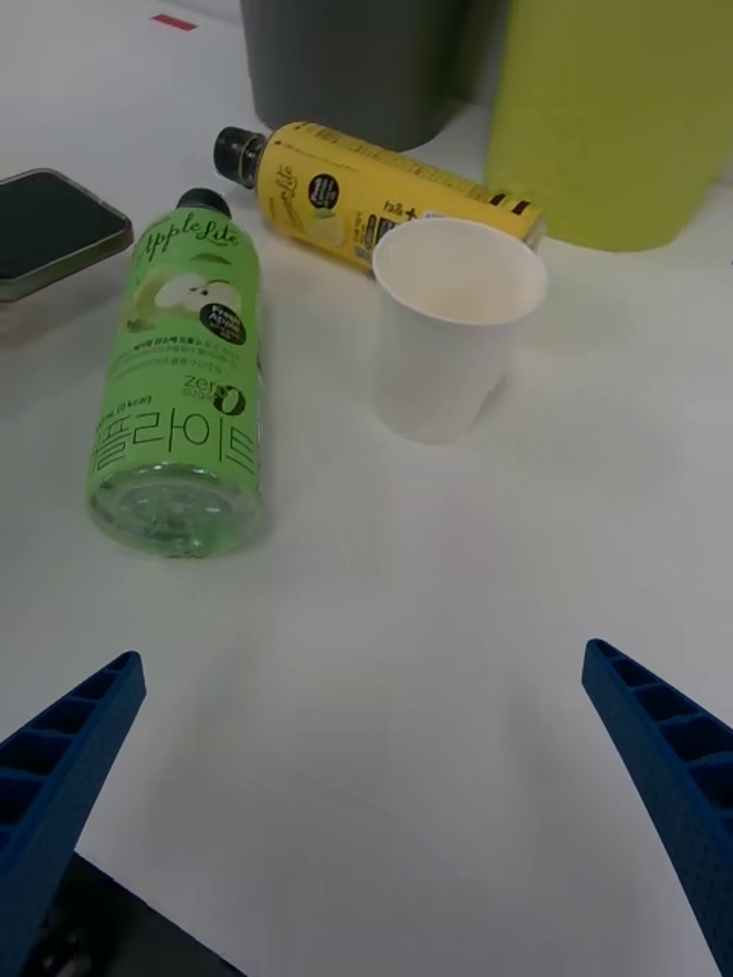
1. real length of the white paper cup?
~98 mm
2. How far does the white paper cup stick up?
~83 mm
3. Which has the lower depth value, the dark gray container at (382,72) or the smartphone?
the smartphone
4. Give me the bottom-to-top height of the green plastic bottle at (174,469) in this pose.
~65 mm
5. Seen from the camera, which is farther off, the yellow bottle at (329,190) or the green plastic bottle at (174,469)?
the yellow bottle
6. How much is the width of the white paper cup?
~57 mm
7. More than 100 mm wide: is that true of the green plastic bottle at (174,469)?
nope
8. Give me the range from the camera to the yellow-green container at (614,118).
~348 mm
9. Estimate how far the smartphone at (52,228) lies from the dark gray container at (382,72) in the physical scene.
~257 mm
